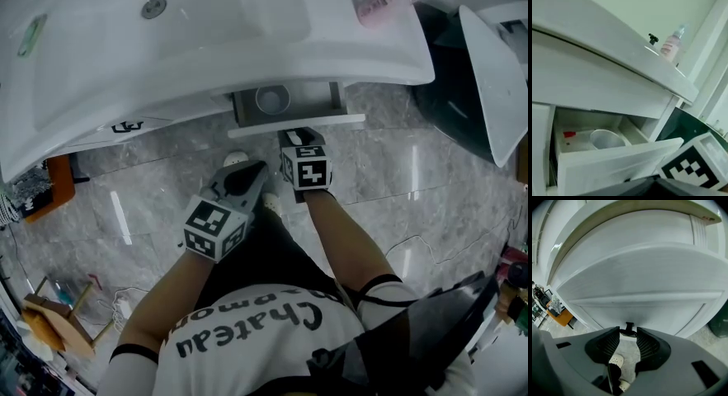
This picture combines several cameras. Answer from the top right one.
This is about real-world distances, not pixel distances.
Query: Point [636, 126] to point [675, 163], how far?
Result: 0.301 m.
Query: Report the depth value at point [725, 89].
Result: 2.167 m.
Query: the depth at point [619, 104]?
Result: 0.248 m.
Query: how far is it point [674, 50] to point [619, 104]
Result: 0.240 m.
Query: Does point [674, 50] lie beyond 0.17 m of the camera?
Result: Yes.
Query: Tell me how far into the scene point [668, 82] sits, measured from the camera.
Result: 0.242 m.
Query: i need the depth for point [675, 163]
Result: 0.113 m.
